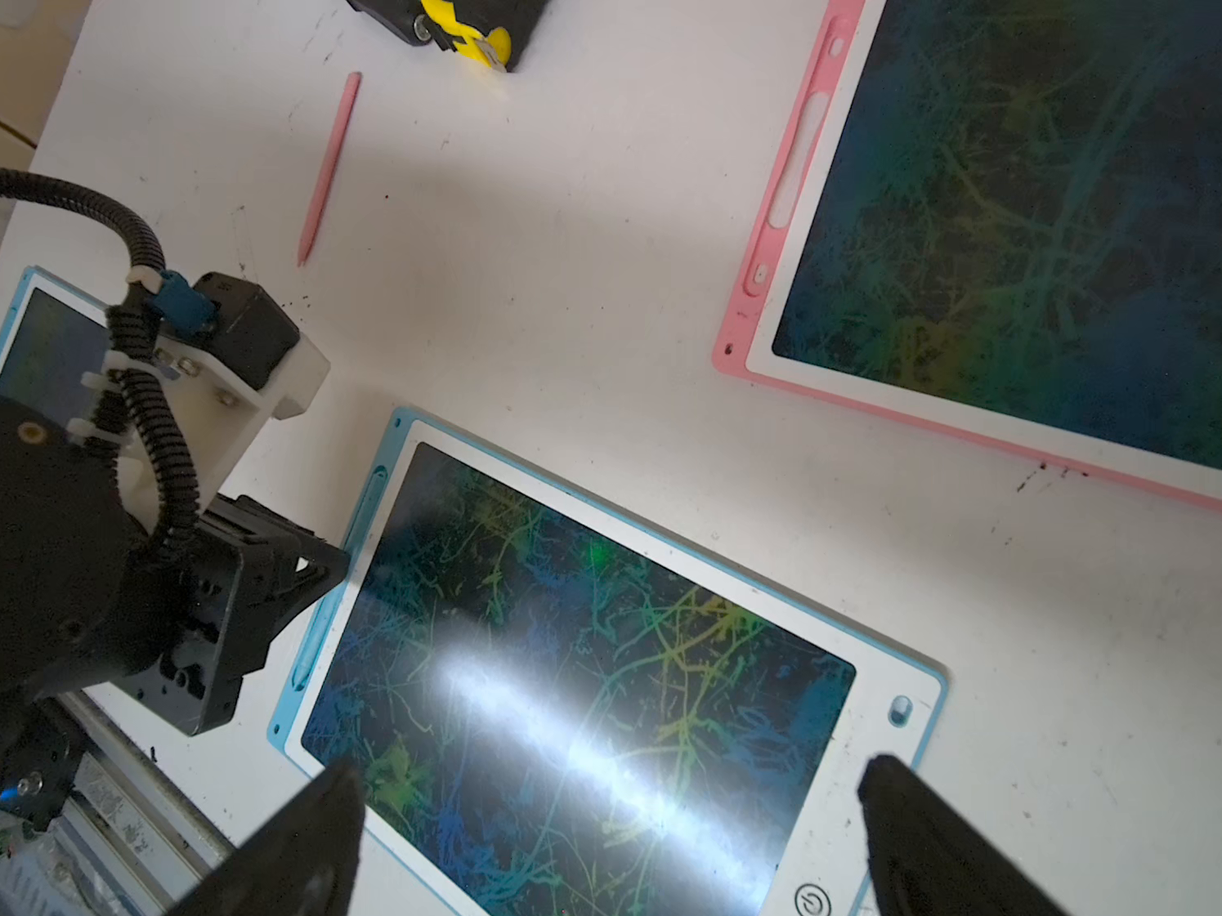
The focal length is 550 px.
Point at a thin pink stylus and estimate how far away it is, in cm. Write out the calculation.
Pixel: (350, 93)
Edge pixels: (300, 266), (355, 72)
Apparent size = √((355 − 300)² + (266 − 72)²) = 202 px
Physical size ≈ 11.9 cm
Distance from the camera = focal length × physical size / apparent size = 550 × 11.9 / 202 = 32.4 cm
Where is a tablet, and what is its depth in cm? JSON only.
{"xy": [611, 726], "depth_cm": 24.0}
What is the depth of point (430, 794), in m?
0.265
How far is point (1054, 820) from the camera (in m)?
0.186
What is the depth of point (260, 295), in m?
0.219
